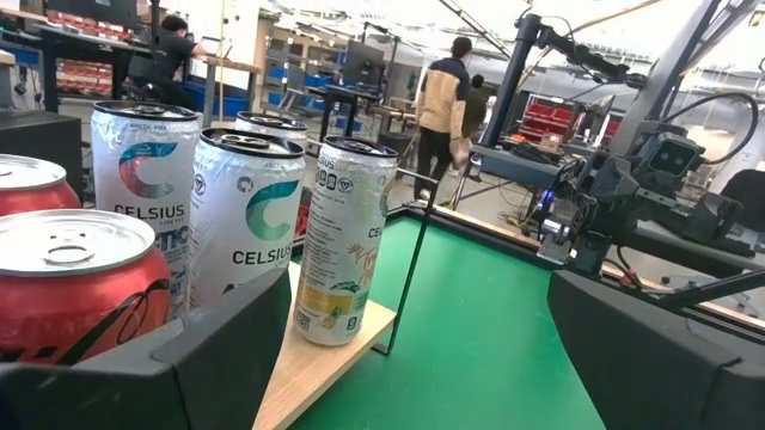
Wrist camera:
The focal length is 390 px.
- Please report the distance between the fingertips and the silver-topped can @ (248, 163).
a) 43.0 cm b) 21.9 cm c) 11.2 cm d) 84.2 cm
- c
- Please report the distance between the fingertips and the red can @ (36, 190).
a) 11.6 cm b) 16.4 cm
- b
